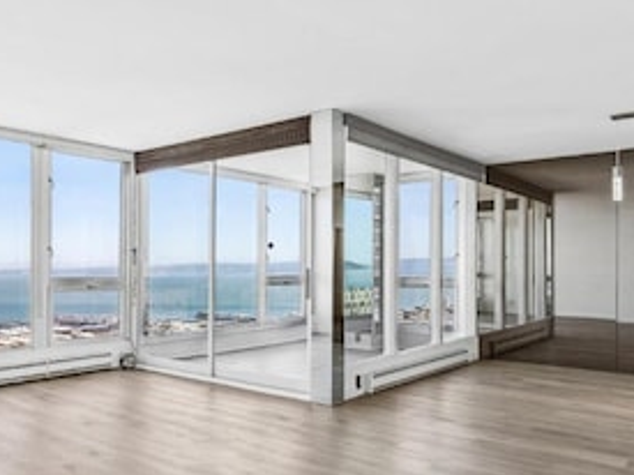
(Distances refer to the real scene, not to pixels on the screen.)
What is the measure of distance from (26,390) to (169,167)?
289cm

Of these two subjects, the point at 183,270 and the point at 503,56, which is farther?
the point at 183,270

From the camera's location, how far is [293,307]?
27.8ft

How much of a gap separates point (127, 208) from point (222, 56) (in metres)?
3.53

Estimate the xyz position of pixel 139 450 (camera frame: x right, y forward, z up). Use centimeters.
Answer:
(-118, 371, -139)

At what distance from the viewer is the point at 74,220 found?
251 inches

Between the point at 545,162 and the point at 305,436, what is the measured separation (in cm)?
542

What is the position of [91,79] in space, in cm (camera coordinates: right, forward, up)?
(-171, 431, 118)

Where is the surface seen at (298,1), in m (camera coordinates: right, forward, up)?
(-0.13, 3.22, 1.22)

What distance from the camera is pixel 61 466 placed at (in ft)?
10.8

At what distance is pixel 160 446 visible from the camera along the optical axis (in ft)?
12.6

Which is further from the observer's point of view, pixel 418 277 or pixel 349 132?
pixel 418 277

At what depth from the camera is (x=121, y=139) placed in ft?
20.6

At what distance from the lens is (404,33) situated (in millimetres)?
3754

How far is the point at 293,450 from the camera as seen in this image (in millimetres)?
3928

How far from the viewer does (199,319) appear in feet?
22.5

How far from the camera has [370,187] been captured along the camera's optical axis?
6760mm

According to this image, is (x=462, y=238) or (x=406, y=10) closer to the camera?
(x=406, y=10)

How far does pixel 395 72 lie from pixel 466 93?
33.6 inches

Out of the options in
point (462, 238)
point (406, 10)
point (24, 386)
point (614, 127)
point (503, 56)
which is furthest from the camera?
point (462, 238)

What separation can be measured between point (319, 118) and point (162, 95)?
1.42 metres

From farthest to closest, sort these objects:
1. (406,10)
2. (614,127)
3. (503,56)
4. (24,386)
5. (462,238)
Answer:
(462,238) > (614,127) > (24,386) > (503,56) > (406,10)

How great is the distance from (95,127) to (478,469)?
4497 millimetres
